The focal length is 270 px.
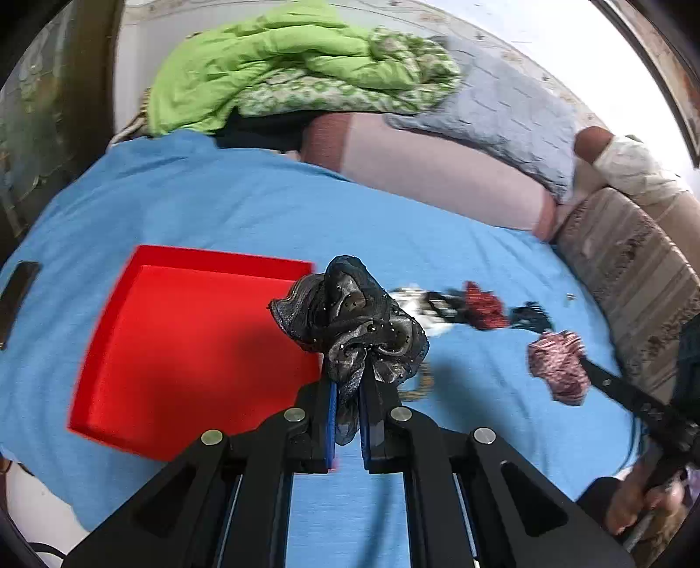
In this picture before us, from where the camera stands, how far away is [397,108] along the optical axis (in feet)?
1.751

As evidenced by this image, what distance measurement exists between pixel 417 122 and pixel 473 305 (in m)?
0.473

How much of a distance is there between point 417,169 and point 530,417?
58.2 centimetres

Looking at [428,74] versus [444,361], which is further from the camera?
[428,74]

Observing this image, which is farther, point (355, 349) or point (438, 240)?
point (438, 240)

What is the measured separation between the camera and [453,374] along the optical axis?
303 millimetres

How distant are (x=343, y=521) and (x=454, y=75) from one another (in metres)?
0.819

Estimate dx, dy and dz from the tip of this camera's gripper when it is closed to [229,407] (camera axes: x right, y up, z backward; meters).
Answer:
(-0.106, -0.069, -0.077)

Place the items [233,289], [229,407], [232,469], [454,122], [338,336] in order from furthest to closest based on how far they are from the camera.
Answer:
[454,122] > [233,289] > [229,407] > [338,336] > [232,469]

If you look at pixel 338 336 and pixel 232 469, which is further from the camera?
pixel 338 336

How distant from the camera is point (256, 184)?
47.5cm

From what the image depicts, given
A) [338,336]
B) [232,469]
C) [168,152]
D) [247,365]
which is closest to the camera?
[232,469]

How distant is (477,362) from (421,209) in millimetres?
394

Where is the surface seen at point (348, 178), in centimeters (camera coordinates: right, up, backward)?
(0.1, 27.9, -62.1)

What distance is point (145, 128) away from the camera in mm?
483

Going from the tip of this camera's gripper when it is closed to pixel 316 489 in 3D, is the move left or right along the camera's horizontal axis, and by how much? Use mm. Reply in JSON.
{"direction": "left", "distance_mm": 27}

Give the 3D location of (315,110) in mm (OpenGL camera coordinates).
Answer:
(-80, 443, -545)

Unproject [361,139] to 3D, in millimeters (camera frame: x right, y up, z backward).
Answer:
(31, 364, -565)

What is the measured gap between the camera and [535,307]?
1.294 ft

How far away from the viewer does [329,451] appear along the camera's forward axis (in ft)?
0.225

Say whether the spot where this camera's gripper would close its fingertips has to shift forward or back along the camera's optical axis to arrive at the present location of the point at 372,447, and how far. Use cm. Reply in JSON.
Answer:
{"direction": "back", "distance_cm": 6.4}

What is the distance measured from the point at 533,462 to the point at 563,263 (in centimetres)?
68.3

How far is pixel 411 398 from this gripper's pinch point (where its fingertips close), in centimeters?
16.9

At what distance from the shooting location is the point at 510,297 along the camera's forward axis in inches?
17.72

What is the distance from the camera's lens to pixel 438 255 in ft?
1.556

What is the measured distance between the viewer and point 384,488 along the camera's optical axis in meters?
0.192

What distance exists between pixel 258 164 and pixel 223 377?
0.481 meters
